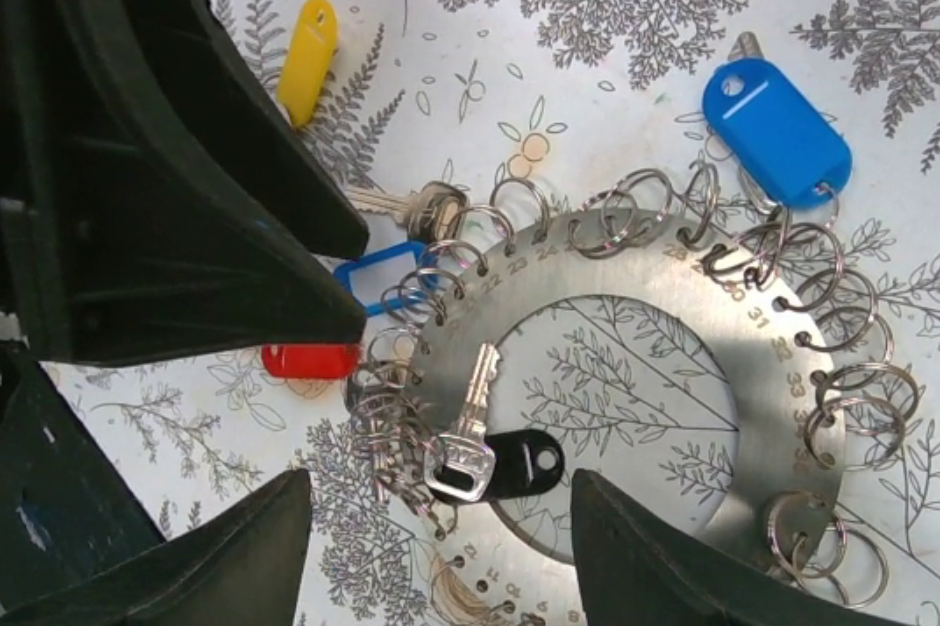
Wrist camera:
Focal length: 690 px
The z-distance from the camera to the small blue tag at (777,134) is 0.188 m.
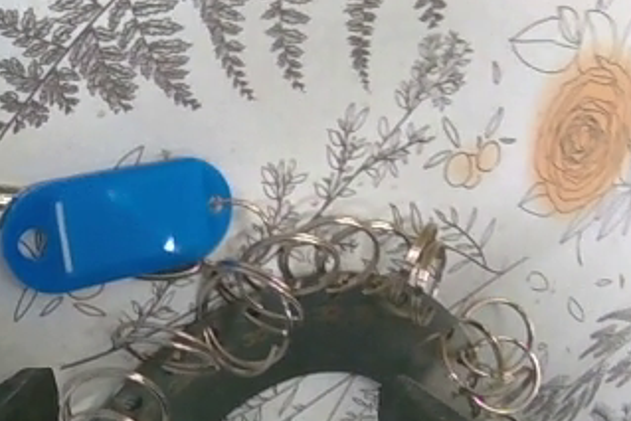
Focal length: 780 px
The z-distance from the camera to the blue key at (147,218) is 0.155 m.
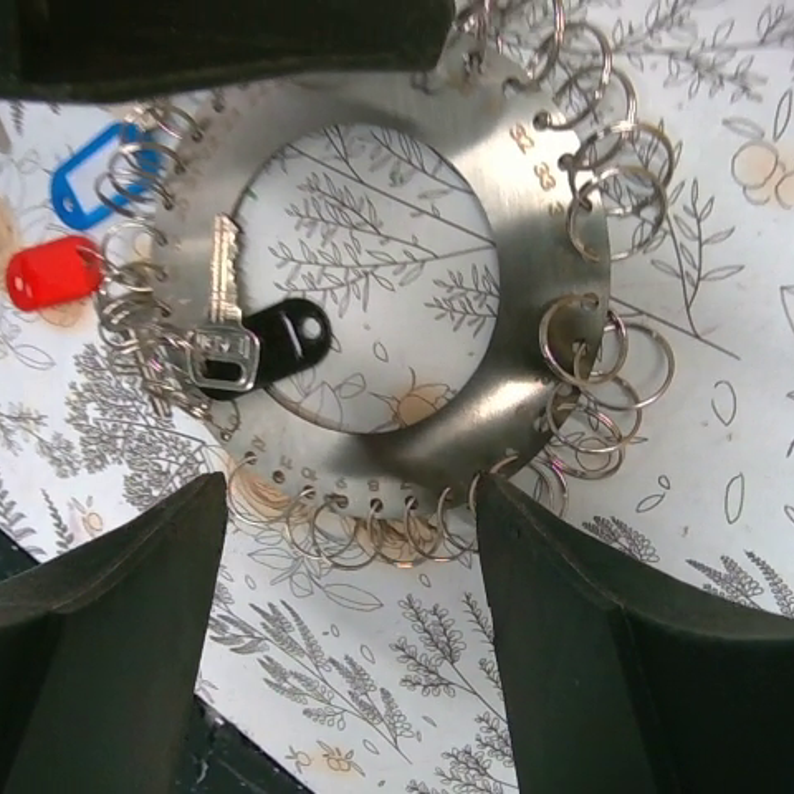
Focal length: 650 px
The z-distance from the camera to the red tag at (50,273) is 0.225 m.
